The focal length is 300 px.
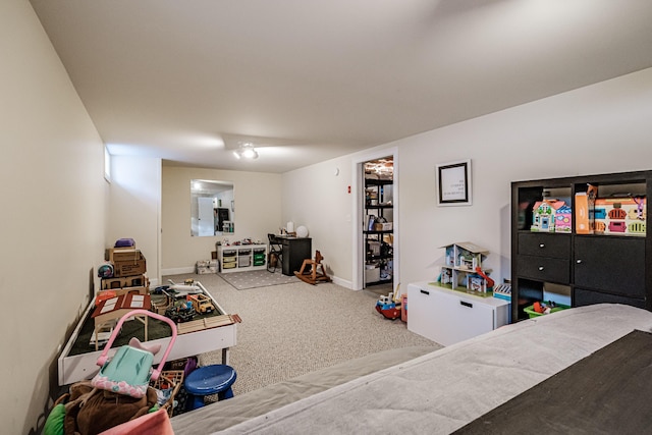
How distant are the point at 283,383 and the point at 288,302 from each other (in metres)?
3.24

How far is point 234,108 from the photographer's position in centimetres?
277

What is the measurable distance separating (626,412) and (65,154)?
2935 millimetres

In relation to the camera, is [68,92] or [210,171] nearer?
[68,92]

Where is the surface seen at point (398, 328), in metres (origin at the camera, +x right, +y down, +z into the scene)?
(0.81, 1.23, 3.34)

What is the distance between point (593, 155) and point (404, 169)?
6.36 ft

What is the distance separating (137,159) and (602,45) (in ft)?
18.8

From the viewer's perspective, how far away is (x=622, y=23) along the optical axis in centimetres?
154

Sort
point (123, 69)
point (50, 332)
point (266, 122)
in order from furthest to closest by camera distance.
point (266, 122) > point (123, 69) > point (50, 332)

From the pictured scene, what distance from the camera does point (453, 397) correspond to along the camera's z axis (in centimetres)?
73

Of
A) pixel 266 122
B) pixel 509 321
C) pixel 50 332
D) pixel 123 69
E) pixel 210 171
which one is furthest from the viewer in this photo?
pixel 210 171

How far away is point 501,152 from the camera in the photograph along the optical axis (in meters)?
2.88

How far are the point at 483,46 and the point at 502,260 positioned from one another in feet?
6.40

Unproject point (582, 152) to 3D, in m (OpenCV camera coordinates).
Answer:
(2.00, -0.51, 2.35)

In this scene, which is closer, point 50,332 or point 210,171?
point 50,332

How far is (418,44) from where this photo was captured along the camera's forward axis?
5.66 feet

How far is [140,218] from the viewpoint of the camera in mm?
4973

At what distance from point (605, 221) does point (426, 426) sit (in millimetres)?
2269

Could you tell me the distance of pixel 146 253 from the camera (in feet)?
16.5

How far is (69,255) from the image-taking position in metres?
2.18

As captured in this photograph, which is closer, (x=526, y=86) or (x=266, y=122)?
(x=526, y=86)

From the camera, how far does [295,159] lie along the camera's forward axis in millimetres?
5422

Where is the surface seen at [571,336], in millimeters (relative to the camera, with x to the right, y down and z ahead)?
(847, 412, 1042)
